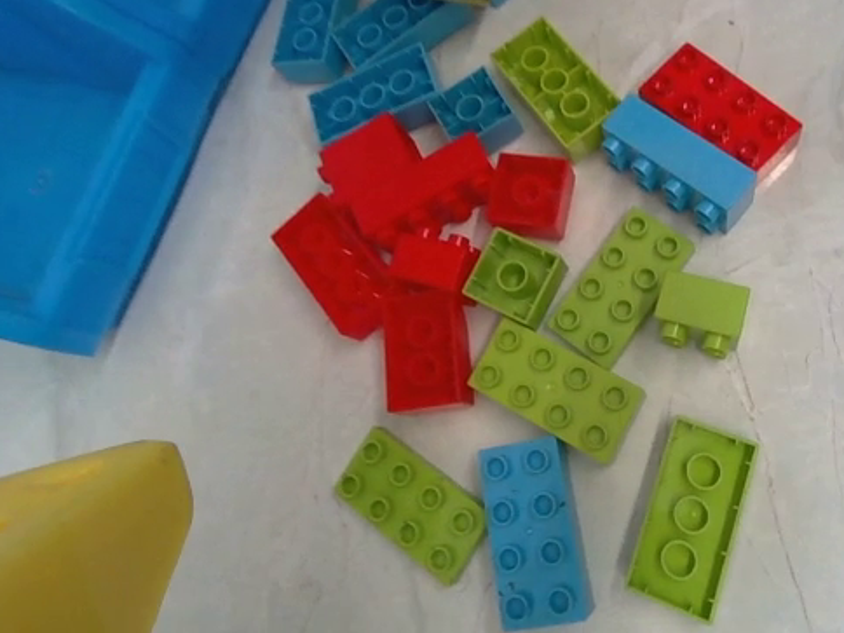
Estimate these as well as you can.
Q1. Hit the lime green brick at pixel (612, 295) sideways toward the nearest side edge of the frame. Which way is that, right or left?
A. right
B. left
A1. A.

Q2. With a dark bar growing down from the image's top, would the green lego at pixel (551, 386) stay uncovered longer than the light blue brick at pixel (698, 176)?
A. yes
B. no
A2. A.

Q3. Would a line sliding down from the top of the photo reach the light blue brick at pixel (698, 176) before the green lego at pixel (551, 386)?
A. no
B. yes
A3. B.

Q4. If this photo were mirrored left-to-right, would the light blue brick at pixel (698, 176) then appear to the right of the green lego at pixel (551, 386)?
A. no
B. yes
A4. A.

